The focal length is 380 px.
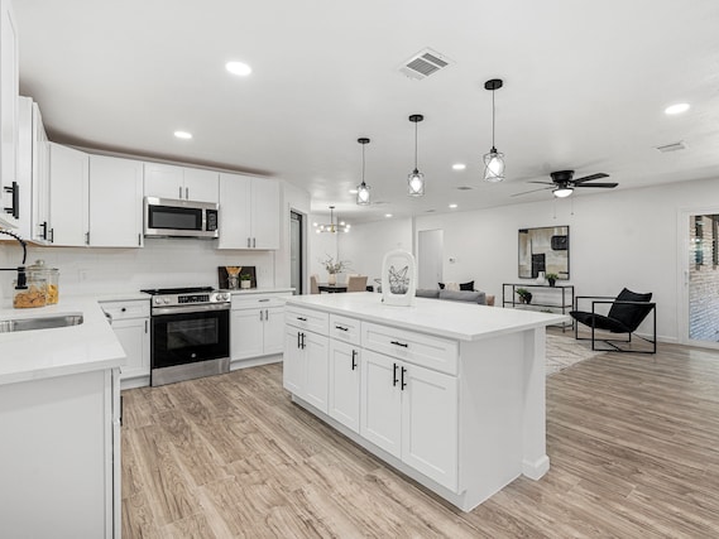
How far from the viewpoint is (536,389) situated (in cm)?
220

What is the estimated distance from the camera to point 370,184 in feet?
19.2

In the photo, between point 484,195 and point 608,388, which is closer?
point 608,388

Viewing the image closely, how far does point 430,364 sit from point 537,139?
2799 millimetres

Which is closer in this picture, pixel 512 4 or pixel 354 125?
pixel 512 4

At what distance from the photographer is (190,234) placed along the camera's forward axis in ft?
14.3

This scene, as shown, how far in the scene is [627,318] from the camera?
17.5ft

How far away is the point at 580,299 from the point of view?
681 cm

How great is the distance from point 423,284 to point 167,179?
283 inches

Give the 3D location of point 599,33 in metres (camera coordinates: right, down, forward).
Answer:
(1.27, -1.25, 1.97)

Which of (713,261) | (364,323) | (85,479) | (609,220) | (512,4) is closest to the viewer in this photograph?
(85,479)

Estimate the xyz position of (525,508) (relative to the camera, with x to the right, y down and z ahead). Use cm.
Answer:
(86, 124, 195)

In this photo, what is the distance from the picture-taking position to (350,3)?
70.4 inches

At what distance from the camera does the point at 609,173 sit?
5.04 m

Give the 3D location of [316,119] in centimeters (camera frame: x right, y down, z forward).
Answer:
(-36, -127, 325)

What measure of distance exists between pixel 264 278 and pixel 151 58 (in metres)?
3.31

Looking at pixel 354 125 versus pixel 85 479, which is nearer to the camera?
pixel 85 479

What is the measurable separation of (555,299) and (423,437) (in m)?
6.27

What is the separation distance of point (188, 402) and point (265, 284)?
2.08 m

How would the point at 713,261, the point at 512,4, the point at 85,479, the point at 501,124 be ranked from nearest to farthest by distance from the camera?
the point at 85,479 < the point at 512,4 < the point at 501,124 < the point at 713,261

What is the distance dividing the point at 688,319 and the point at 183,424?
6872 mm

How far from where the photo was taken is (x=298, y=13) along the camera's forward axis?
1884 millimetres

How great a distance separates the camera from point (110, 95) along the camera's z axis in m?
2.84
